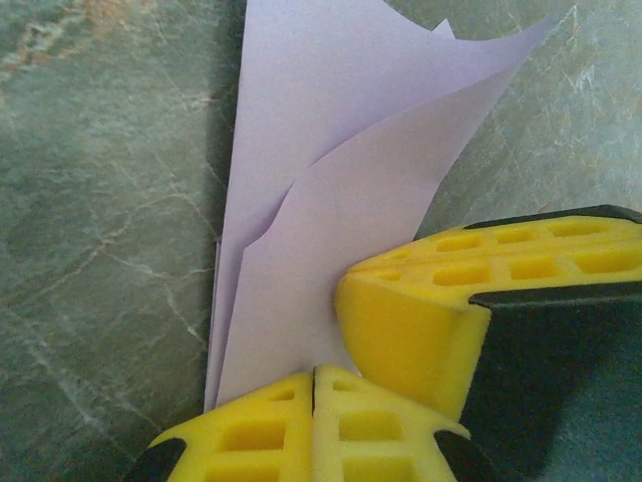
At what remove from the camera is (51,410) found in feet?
0.206

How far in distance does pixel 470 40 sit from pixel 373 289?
0.318 ft

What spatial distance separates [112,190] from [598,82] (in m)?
0.237

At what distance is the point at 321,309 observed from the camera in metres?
0.097

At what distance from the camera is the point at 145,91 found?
69 mm

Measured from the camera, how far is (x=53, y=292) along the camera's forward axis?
6.2 centimetres

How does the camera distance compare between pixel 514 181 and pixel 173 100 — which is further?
pixel 514 181

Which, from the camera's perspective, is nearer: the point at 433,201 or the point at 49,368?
the point at 49,368

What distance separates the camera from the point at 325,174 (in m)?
0.094

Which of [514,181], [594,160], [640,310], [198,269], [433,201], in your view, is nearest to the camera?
[640,310]

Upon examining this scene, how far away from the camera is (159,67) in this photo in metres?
0.070

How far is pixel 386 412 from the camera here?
0.229ft

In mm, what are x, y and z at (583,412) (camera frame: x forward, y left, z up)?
(61, -41, -26)

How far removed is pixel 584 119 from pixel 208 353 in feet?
0.684

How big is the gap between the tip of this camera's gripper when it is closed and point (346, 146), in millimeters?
59

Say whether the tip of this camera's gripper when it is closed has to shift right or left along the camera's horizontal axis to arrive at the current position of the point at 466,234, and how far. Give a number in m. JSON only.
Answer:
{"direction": "right", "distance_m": 0.037}

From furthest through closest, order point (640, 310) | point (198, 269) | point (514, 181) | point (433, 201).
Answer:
point (514, 181) → point (433, 201) → point (198, 269) → point (640, 310)

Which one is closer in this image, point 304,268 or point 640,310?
point 640,310

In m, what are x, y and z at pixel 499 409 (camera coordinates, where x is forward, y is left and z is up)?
(0.065, -0.030, -0.028)

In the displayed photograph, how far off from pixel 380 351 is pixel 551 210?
0.136 metres

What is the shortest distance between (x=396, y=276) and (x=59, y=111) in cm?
6.9

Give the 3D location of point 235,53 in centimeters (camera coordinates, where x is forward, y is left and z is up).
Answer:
(7.9, 1.6, 3.8)

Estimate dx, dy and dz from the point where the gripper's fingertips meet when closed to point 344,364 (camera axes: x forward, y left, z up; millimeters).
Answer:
(9, -6, 3)

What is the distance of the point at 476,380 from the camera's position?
2.56 inches

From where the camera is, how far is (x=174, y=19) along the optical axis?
71 mm

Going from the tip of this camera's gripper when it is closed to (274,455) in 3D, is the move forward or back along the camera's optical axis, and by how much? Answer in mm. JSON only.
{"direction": "back", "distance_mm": 35}
